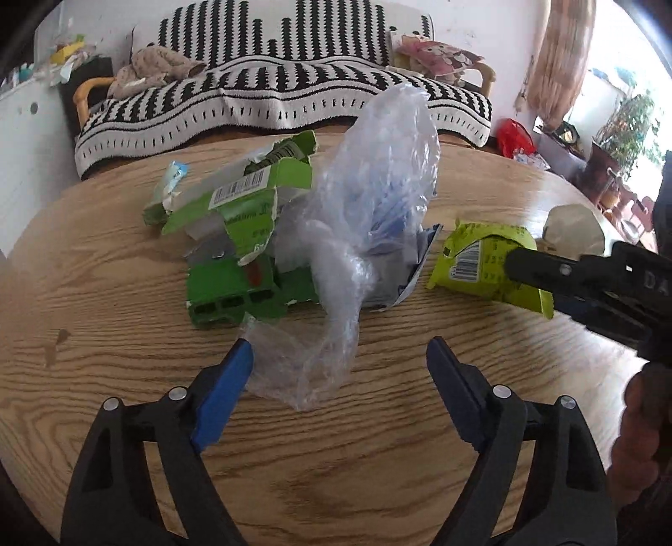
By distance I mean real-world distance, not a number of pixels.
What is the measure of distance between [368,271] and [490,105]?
1.18 m

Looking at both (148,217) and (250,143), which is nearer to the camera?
(148,217)

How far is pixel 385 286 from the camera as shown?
0.410ft

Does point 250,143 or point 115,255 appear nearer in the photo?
point 115,255

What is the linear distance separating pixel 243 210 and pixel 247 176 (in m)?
0.02

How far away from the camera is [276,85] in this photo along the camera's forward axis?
0.61m

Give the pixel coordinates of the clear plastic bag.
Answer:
[357,234]

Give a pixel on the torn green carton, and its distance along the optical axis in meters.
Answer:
(248, 234), 0.114 meters

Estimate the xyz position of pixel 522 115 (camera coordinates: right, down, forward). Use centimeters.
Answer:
(167.5, -142.0, 154.7)

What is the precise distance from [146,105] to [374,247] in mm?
906

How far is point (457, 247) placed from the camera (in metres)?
0.16

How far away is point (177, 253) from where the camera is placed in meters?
0.17

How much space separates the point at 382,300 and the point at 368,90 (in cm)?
81.1

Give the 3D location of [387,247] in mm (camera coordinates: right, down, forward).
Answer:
(24, -12, 117)

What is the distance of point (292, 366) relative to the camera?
12.1cm

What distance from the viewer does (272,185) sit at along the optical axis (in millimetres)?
110

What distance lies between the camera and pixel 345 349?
0.12 m

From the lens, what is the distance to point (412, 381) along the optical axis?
0.12 metres
